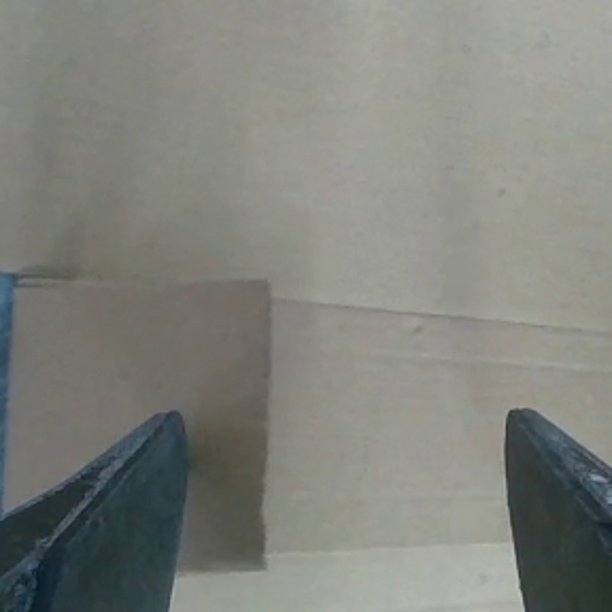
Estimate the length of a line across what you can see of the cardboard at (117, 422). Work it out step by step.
Physical size ≈ 5.3 cm
Edges: (9, 420), (266, 427)
Size in pixels = √((266 - 9)² + (427 - 420)²) = 257 px
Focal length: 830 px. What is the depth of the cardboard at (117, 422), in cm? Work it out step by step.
Depth = focal length · physical size / size in pixels = 830 · 5.3 / 257 = 17.1 cm
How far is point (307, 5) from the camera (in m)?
0.18
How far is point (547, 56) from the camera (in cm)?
21.1
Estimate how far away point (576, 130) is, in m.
0.22
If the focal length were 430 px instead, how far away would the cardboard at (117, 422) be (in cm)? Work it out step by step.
Depth = focal length · physical size / size in pixels = 430 · 5.3 / 257 = 8.9 cm
